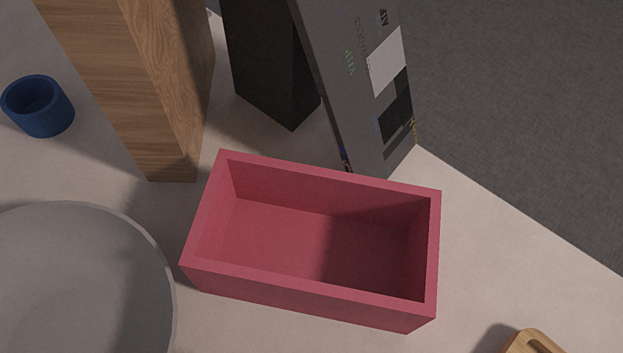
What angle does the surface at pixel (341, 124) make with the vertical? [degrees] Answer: 24°
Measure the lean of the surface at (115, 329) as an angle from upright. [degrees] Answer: 88°
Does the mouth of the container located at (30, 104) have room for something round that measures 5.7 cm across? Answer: Nope
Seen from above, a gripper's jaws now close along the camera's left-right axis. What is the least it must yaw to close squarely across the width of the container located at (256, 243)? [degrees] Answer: 84°
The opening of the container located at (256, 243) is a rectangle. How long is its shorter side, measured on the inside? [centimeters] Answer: 7.2 cm
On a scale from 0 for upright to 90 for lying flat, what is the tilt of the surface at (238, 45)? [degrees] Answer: 0°
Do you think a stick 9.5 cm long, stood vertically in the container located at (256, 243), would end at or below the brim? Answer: Nope
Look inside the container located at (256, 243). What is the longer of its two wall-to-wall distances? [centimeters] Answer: 14.5 cm
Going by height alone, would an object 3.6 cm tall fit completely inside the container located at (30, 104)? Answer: Nope
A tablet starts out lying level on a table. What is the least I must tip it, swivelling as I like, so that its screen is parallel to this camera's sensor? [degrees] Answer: 28°
